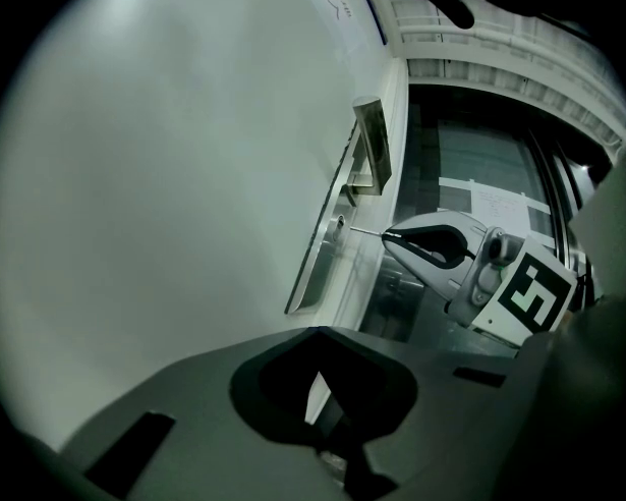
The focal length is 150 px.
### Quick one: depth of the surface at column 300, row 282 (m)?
about 0.185 metres

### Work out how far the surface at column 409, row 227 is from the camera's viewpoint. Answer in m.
about 0.159 metres

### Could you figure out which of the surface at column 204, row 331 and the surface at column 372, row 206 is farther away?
the surface at column 372, row 206

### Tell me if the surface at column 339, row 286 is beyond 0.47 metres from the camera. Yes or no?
no

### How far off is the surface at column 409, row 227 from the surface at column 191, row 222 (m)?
about 0.202 metres

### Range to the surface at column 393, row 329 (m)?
about 0.517 metres

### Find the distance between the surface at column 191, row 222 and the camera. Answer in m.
about 0.080 metres

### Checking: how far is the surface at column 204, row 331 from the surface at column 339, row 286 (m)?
about 0.196 metres

